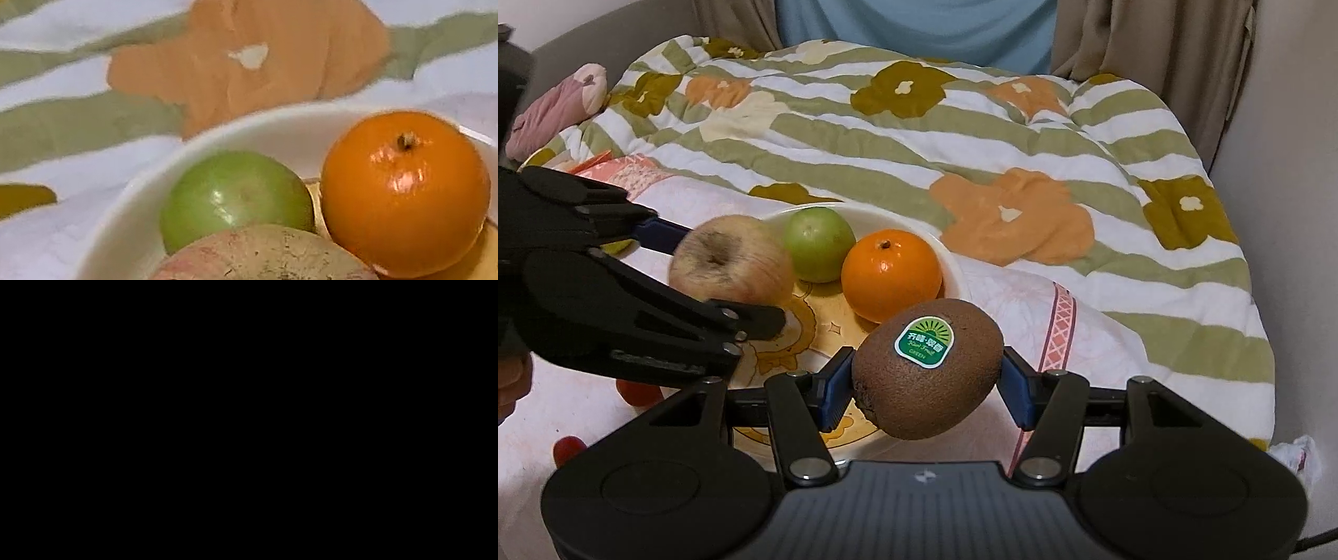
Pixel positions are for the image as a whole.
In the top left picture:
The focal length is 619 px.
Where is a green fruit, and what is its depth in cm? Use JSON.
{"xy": [236, 201], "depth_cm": 20.4}
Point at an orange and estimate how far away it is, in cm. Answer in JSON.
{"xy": [406, 191], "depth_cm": 20.2}
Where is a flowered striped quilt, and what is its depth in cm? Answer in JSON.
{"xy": [193, 11], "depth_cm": 66.2}
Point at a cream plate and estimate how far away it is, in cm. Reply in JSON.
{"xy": [103, 274], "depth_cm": 21.6}
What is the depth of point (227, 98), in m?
0.577
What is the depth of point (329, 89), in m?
0.582
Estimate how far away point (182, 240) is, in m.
0.207
